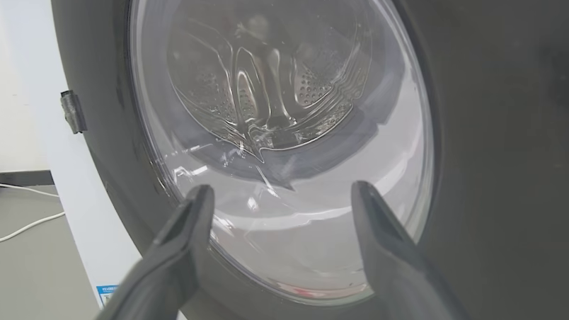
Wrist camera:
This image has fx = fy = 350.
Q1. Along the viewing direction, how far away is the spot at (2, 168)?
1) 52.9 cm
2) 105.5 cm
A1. 2) 105.5 cm

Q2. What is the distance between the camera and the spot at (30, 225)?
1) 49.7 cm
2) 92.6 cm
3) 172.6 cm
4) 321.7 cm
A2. 2) 92.6 cm

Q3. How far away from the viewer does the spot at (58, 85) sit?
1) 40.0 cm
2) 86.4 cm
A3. 1) 40.0 cm

